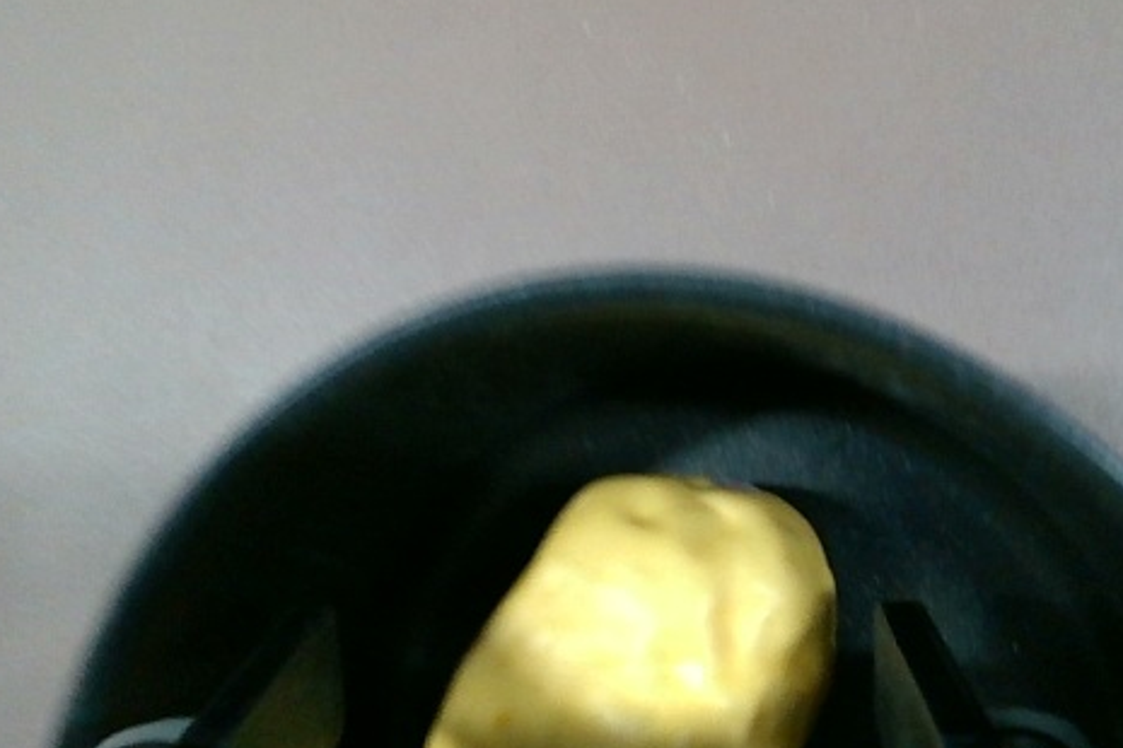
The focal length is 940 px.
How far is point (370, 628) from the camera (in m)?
0.191
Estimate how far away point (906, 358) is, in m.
0.122
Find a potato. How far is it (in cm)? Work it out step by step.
Position in the image: (629, 679)
Edge pixels: (460, 667), (831, 667)
Apparent size = 831 - 460 = 371 px
Actual size ≈ 6.4 cm
Depth = focal length * actual size / apparent size = 940 * 6.4 / 371 = 16.2 cm
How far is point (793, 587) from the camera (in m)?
0.156
